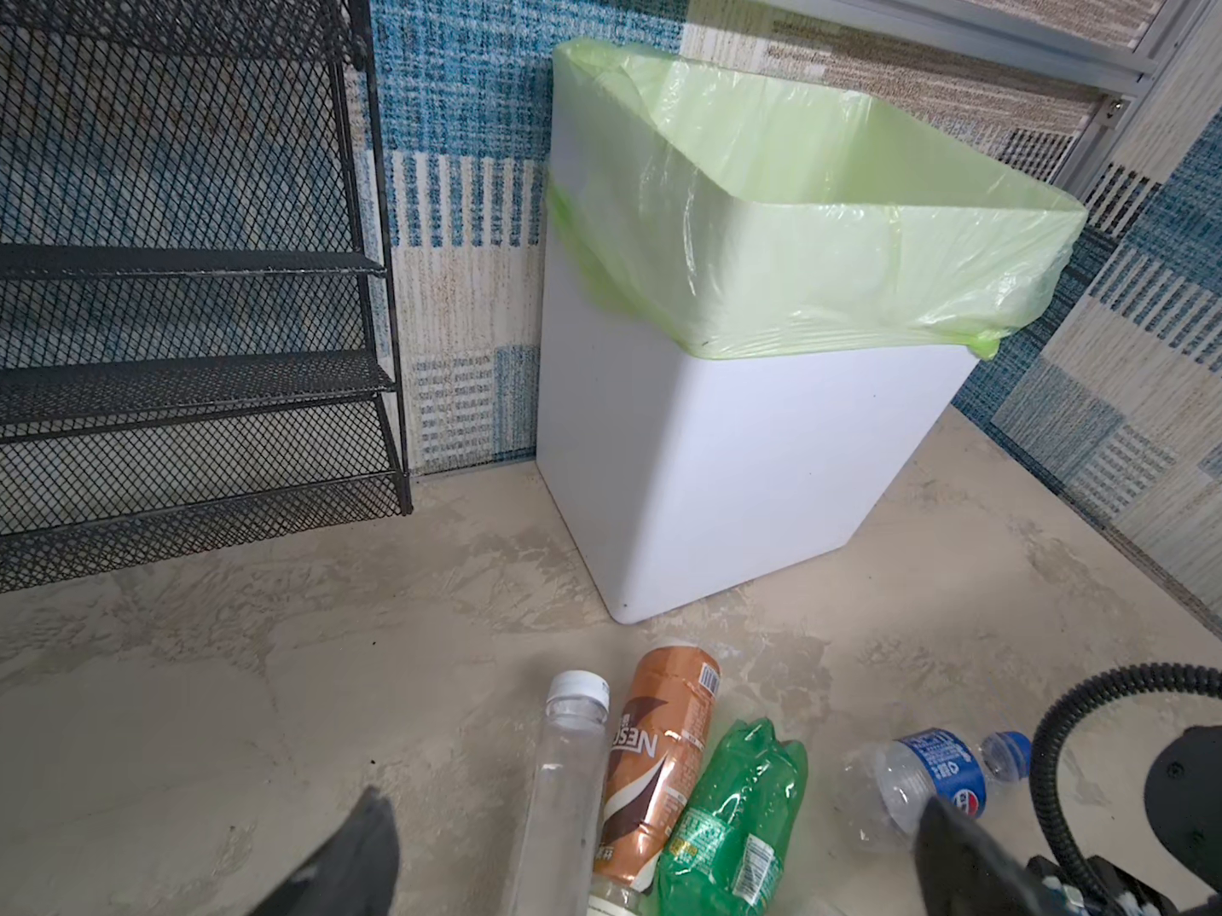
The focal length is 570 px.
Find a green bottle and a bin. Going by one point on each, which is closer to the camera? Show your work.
Green bottle: pixel (725, 855), depth ≈ 33.8 cm
Bin: pixel (799, 257), depth ≈ 26.2 cm
Depths: 26.2 < 33.8
Answer: bin
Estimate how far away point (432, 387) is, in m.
0.498
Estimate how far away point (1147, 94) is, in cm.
62.6
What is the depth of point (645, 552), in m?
0.396
